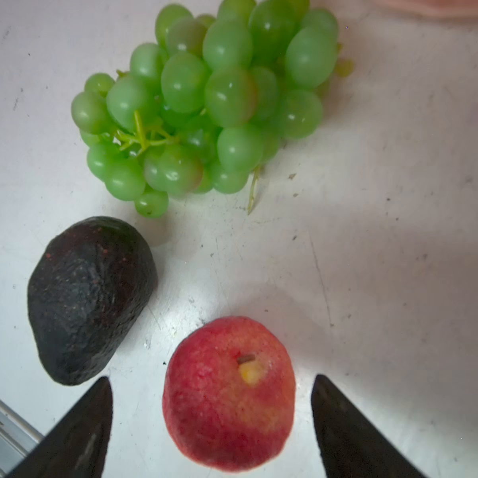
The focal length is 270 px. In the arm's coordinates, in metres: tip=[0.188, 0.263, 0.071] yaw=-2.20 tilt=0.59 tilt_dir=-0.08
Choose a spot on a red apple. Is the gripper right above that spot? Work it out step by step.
Red apple: pixel (229, 381)
Where the gripper would land: (214, 376)
Gap right in the picture ≈ 0.005 m
Gap up in the picture ≈ -0.001 m
Picture right, in the arm's axes = (cos(yaw), sin(yaw)) = (cos(-2.20), sin(-2.20)) = (-0.589, -0.808)
Picture up, in the arm's axes = (-sin(yaw), cos(yaw)) = (0.808, -0.589)
Move = gap right * picture right + gap up * picture up = 0.005 * (-0.589, -0.808) + (-0.001) * (0.808, -0.589) = (-0.004, -0.003) m
New position = tip + move = (0.188, 0.263) + (-0.004, -0.003) = (0.184, 0.260) m
Length of the move = sqrt((-0.004)^2 + (-0.003)^2) = 0.005 m
Lined up (within 0.02 m)? 0.005 < 0.02, so yes
